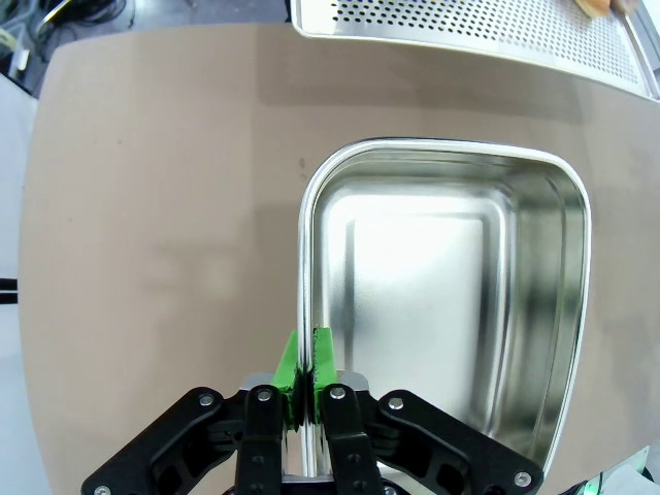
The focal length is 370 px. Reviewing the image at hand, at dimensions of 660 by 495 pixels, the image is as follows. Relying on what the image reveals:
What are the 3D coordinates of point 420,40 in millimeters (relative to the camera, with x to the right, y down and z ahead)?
(58, -136, 208)

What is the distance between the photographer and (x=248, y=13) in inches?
48.94

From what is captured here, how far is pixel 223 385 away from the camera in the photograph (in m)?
0.33

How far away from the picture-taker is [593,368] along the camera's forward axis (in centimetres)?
38.7

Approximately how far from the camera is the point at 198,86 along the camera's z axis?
0.34 metres

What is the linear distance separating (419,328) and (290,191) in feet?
0.62

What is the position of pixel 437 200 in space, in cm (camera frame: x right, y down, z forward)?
(6.6, -3.2, 22.1)

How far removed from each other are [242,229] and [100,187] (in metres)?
0.16

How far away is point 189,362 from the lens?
32.9 centimetres

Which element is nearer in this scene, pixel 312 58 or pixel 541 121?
pixel 312 58

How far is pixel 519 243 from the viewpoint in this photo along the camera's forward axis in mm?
222

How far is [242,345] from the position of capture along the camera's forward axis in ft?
1.10

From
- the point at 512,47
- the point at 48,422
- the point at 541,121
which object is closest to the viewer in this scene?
the point at 512,47

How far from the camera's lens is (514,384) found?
22.1 centimetres

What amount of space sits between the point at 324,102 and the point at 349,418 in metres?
0.33

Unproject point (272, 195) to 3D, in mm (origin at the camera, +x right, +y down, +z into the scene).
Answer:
(-54, -54, 348)

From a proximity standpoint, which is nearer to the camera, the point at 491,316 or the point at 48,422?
the point at 491,316

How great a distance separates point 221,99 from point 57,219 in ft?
0.70

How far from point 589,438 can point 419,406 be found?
48.0 cm

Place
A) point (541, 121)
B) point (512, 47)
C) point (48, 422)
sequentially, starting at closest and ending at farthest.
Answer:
point (512, 47)
point (48, 422)
point (541, 121)

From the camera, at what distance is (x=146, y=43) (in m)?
0.34

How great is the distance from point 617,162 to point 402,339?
448 mm

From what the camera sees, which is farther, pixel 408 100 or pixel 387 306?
pixel 408 100
